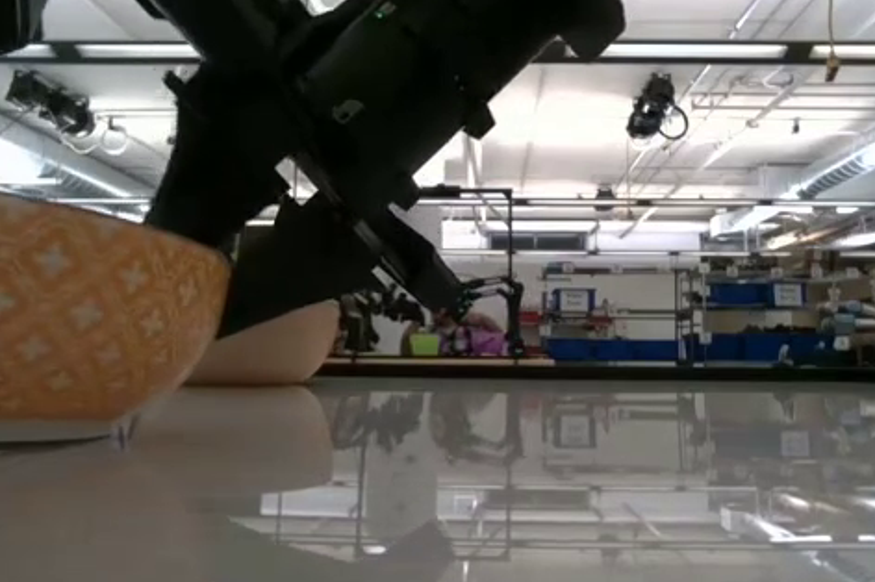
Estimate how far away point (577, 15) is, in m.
0.249
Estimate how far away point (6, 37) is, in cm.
21.4
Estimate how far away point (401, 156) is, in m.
0.221
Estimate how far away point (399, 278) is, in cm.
29.2
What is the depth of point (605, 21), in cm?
24.1
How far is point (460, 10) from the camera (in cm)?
21.6
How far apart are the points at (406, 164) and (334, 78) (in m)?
0.039
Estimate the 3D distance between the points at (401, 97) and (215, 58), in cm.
6.8
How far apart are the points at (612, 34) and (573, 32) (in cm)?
2.2
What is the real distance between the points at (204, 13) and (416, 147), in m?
0.087
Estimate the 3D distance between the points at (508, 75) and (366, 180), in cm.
7.2
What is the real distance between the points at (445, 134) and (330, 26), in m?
0.060
